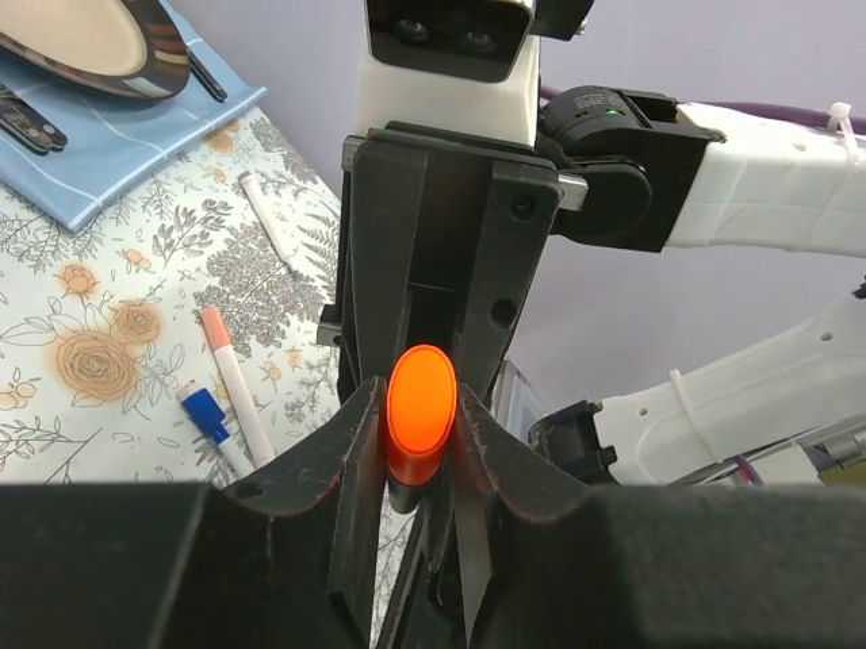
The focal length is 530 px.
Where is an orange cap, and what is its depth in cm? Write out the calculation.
Position in the image: (422, 391)
Edges: (422, 345), (422, 484)
Size in the image = 484 - 345 = 139 px
Real size ≈ 3.3 cm
Depth = focal length × real size / size in the image = 530 × 3.3 / 139 = 12.6 cm
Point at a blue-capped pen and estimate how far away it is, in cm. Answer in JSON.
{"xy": [199, 404], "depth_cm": 30.9}
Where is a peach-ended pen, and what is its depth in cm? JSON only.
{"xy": [211, 318], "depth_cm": 35.6}
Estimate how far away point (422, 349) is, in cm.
12.4
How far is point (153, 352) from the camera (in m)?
0.317
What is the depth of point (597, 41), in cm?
52.1
